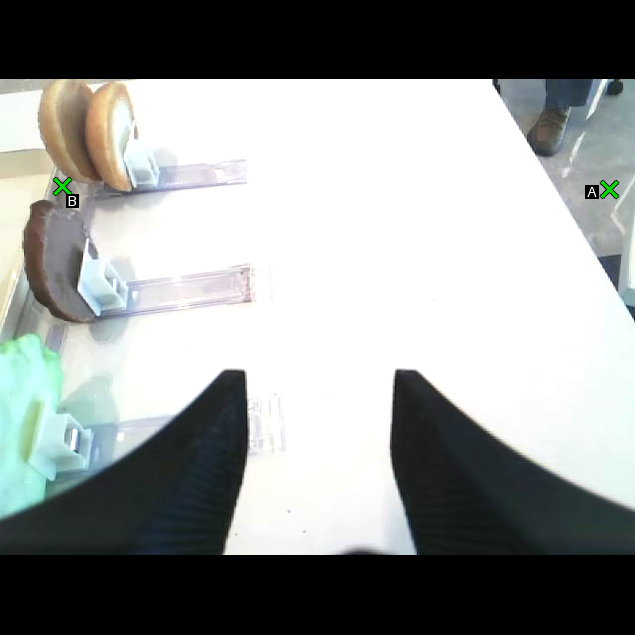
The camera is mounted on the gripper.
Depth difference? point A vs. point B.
119 centimetres
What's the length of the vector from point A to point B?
174 centimetres
